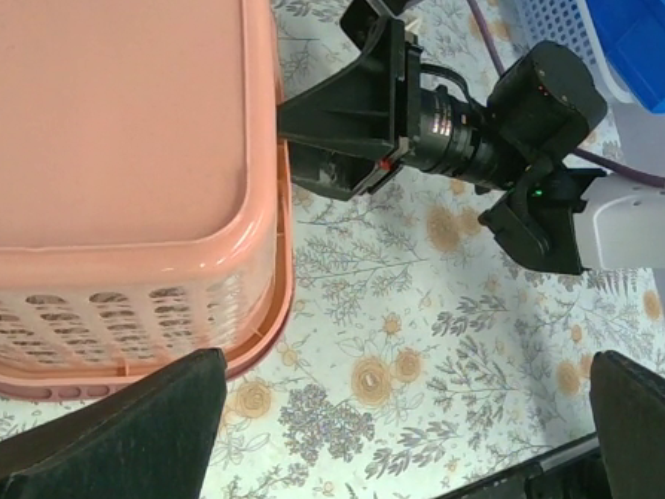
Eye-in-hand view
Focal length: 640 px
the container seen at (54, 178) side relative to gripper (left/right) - left
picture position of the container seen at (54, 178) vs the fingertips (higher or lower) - higher
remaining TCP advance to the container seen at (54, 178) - 9.0 centimeters
